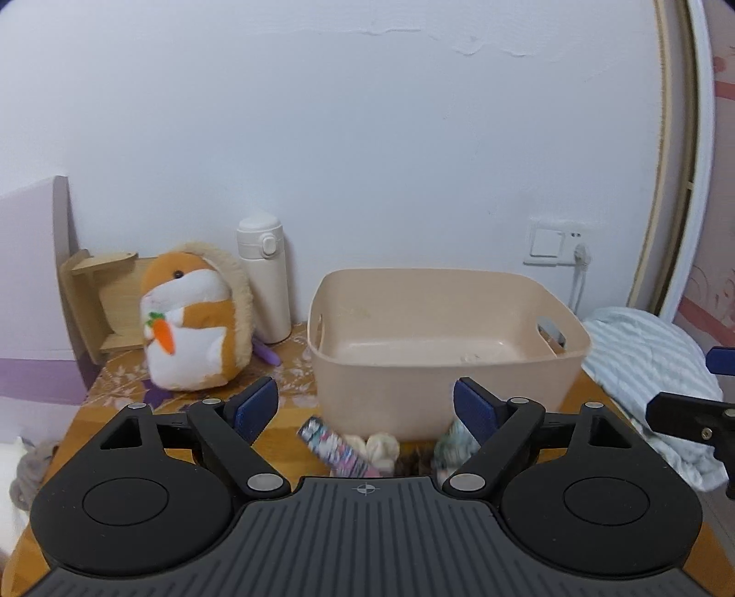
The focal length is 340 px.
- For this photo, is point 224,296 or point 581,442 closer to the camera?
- point 581,442
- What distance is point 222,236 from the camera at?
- approximately 47.6 cm
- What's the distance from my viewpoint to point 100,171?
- approximately 38.3 cm
